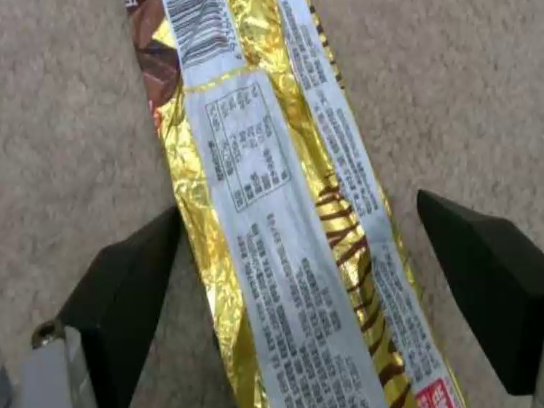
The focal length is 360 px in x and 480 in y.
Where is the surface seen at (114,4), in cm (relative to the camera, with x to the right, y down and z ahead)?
(-6.0, -5.8, 13.6)

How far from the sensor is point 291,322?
0.120m

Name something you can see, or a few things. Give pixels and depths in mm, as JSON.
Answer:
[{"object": "wrapper", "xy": [276, 210], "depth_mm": 126}]

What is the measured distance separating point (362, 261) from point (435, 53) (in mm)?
78

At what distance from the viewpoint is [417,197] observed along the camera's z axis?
134mm

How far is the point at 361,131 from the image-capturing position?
0.458ft

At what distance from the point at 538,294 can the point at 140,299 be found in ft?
0.338

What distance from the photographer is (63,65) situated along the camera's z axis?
0.130 meters

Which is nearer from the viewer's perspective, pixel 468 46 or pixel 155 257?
pixel 155 257

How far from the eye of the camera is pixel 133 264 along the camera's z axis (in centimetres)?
10.3

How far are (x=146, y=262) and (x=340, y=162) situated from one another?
0.236ft

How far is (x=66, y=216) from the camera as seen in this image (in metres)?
0.121

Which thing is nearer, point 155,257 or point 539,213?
point 155,257

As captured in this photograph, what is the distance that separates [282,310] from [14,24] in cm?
12.5

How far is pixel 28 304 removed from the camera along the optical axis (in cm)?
11.6

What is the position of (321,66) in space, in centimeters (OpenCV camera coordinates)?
(2.0, -4.1, 14.1)

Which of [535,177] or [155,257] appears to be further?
[535,177]

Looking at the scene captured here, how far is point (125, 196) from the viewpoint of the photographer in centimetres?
12.5
